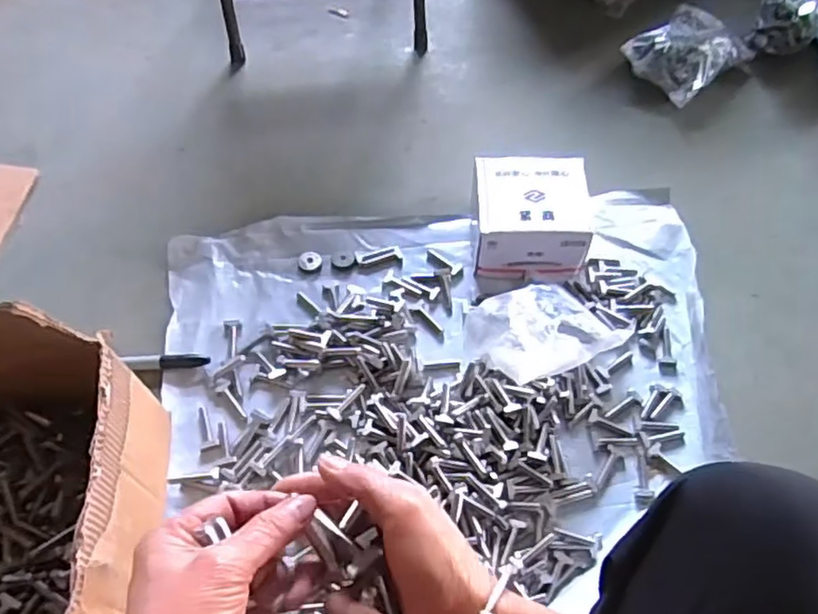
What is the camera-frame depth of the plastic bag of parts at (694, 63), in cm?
102.7
